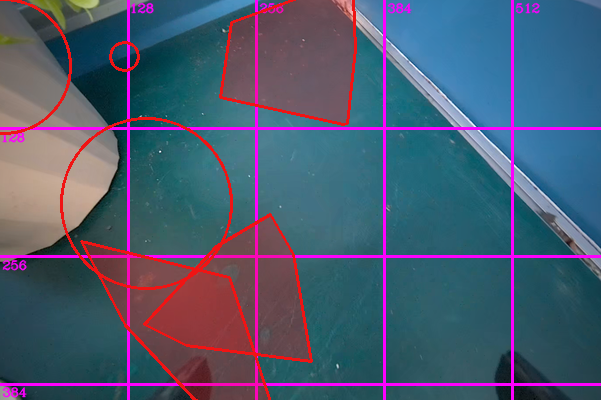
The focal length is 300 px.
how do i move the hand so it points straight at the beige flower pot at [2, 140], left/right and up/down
Left by 22.9 cm; up by 3.7 cm.
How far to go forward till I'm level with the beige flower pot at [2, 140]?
12.6 cm.
